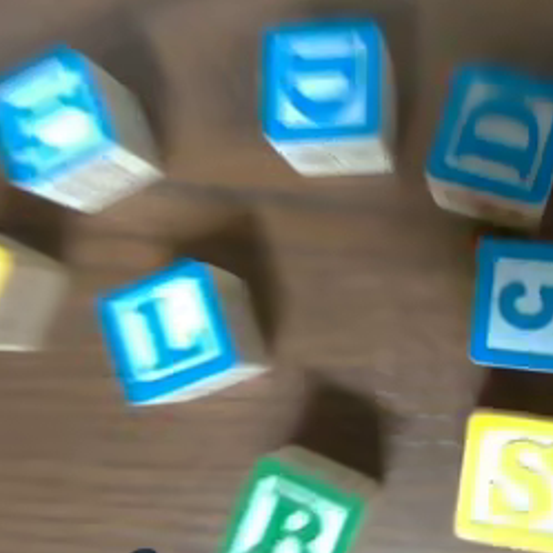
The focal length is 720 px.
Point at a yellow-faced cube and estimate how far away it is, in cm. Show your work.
Location: (527, 471)
Opposite edges: (517, 546), (533, 418)
Size in the image = sqrt((533 - 517)^2 + (546 - 418)^2) = 129 px
True size ≈ 3.0 cm
Depth = focal length * true size / size in the image = 720 * 3.0 / 129 = 16.7 cm
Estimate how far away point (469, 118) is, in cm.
17.8
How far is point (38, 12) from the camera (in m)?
0.23
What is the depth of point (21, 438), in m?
0.22
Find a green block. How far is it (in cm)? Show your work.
Location: (294, 523)
Opposite edges: (239, 502), (348, 552)
Size in the image = sqrt((348 - 239)^2 + (552 - 502)^2) = 120 px
True size ≈ 3.0 cm
Depth = focal length * true size / size in the image = 720 * 3.0 / 120 = 18.0 cm
